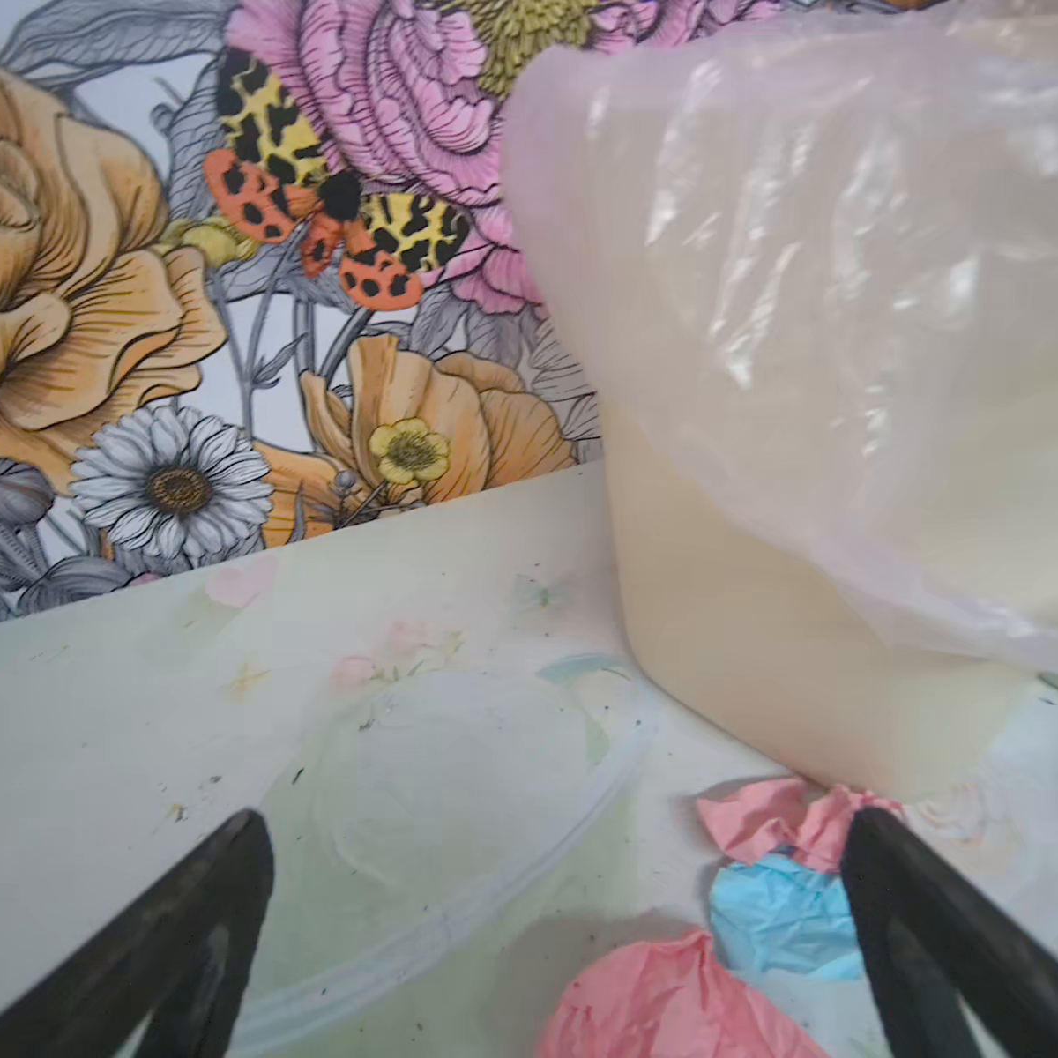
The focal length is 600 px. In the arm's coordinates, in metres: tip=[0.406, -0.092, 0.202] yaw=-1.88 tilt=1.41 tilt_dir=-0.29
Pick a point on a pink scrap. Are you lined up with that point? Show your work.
Pink scrap: pixel (670, 997)
Spot straight below the gripper: below the picture
Error right in the picture ~ 0.022 m
Error up in the picture ~ 0.028 m
Picture right, in the arm's axes = (cos(yaw), sin(yaw)) = (cos(-1.88), sin(-1.88)) = (-0.304, -0.953)
Picture up, in the arm's axes = (-sin(yaw), cos(yaw)) = (0.953, -0.304)
Move = error right * picture right + error up * picture up = 0.022 * (-0.304, -0.953) + 0.028 * (0.953, -0.304) = (0.020, -0.029) m
New position = tip + move = (0.406, -0.092) + (0.020, -0.029) = (0.426, -0.121) m
Distance to move = sqrt(0.020**2 + (-0.029)**2) = 0.035 m
Lined up (within 0.02 m)? 0.035 >= 0.02, so no
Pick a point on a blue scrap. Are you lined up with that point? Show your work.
Blue scrap: pixel (779, 915)
Spot straight below the gripper: below the picture
Error right in the picture ~ 0.070 m
Error up in the picture ~ 0.057 m
Picture right, in the arm's axes = (cos(yaw), sin(yaw)) = (cos(-1.88), sin(-1.88)) = (-0.304, -0.953)
Picture up, in the arm's axes = (-sin(yaw), cos(yaw)) = (0.953, -0.304)
Move = error right * picture right + error up * picture up = 0.070 * (-0.304, -0.953) + 0.057 * (0.953, -0.304) = (0.033, -0.084) m
New position = tip + move = (0.406, -0.092) + (0.033, -0.084) = (0.439, -0.176) m
Distance to move = sqrt(0.033**2 + (-0.084)**2) = 0.090 m
Lined up (within 0.02 m)? 0.090 >= 0.02, so no
